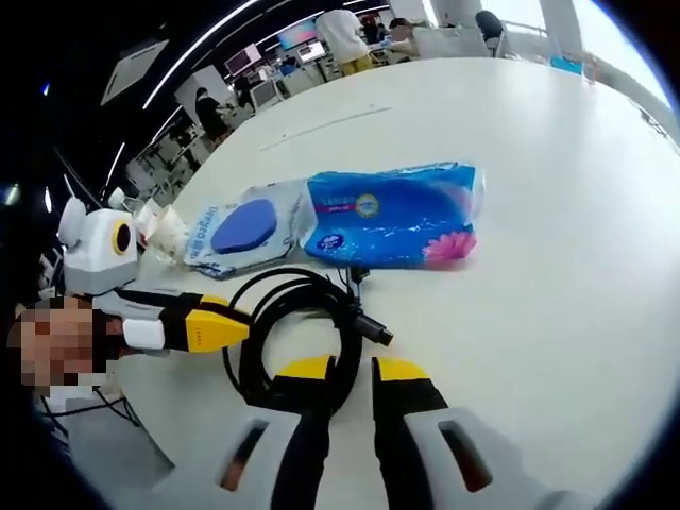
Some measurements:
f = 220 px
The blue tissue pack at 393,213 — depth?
7 inches or so.
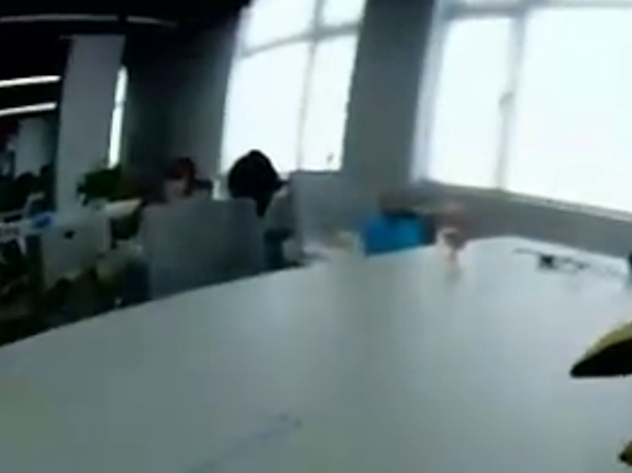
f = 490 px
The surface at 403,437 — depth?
19 inches or so.
